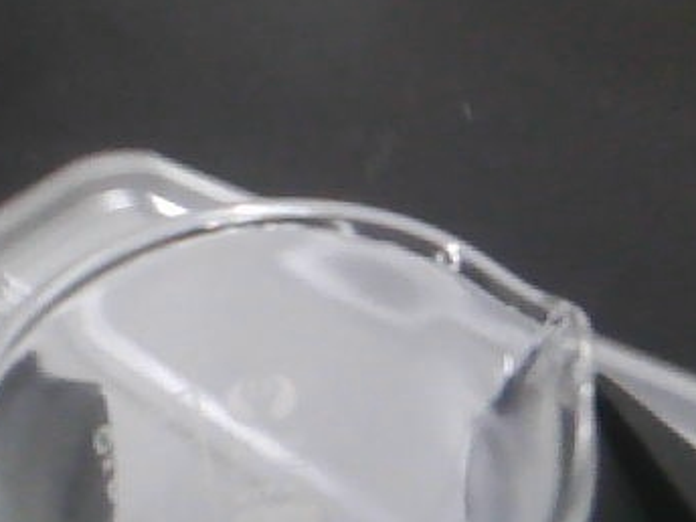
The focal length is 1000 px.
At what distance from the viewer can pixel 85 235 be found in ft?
0.818

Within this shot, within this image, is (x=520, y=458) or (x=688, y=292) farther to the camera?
(x=688, y=292)

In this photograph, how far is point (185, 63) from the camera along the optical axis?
0.327m

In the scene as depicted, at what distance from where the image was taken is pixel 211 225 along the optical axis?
114 mm

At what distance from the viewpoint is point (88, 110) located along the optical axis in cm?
30.5

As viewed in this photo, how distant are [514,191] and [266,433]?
153 mm

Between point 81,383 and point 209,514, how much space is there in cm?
2.4

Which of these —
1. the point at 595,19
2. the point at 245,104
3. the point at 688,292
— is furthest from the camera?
the point at 595,19

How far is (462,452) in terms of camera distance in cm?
11.5

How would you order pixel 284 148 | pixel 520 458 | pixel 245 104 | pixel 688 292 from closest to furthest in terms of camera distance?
pixel 520 458 → pixel 688 292 → pixel 284 148 → pixel 245 104

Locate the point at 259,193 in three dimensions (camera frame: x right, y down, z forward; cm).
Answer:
(-2.3, -1.8, 26.4)

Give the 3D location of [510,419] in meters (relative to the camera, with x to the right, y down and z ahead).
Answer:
(0.017, 0.016, 0.106)

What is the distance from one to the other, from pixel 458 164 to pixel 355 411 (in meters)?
0.159

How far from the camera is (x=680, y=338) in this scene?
215 millimetres

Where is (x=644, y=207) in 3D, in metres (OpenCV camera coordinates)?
(0.073, -0.013, 0.251)

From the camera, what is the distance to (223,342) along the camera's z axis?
0.115m

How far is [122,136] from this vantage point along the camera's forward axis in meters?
0.291

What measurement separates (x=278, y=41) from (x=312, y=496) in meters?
0.239

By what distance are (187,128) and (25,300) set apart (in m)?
0.196

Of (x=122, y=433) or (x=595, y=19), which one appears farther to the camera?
(x=595, y=19)

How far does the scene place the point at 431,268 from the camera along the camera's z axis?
11.5 cm

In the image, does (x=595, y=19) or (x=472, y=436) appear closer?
(x=472, y=436)

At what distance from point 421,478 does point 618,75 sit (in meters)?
0.214
